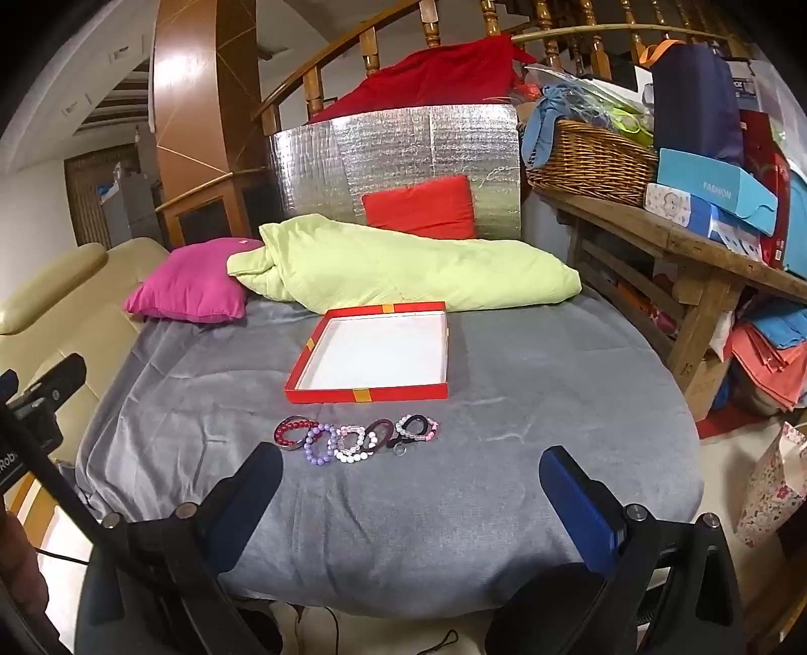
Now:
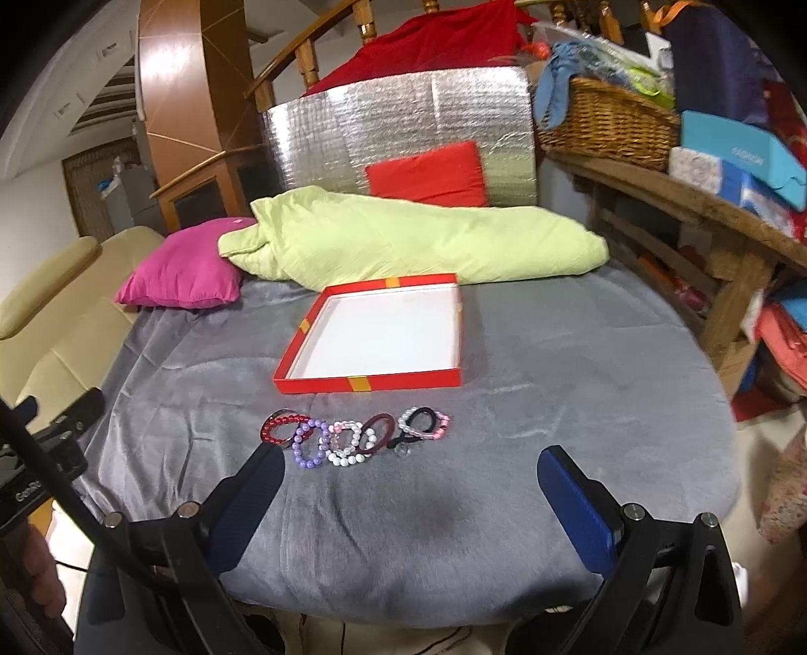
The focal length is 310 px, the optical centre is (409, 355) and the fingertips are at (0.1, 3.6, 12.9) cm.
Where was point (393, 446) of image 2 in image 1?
[391, 446]
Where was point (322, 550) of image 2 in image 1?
[330, 534]
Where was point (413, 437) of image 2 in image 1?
[408, 439]
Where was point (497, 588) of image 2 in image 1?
[480, 565]
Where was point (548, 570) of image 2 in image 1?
[522, 548]
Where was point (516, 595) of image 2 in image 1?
[496, 571]
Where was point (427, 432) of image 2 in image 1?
[420, 434]
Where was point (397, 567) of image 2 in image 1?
[396, 545]
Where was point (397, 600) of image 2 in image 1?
[394, 577]
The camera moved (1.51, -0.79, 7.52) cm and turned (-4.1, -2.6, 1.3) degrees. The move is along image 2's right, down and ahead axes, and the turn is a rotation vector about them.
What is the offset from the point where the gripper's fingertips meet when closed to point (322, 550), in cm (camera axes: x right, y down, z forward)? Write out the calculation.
In image 1: (330, 534)
Lens distortion: too large to triangulate
Depth by eye ≈ 26.2 cm
Right of the camera ≈ -8.9 cm
Down from the camera ≈ 20.0 cm
From the fingertips = (right, down, depth) − fingertips = (-8.9, 20.0, 26.2) − (0.1, 3.6, 12.9) = (-9.0, 16.4, 13.3) cm
Between the fingers? no
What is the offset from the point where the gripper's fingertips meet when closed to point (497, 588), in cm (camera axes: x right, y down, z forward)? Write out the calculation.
In image 1: (480, 565)
Lens distortion: too large to triangulate
Depth by eye ≈ 20.7 cm
Right of the camera ≈ 7.7 cm
Down from the camera ≈ 20.4 cm
From the fingertips = (right, down, depth) − fingertips = (7.7, 20.4, 20.7) − (0.1, 3.6, 12.9) = (7.6, 16.8, 7.8) cm
Between the fingers? no
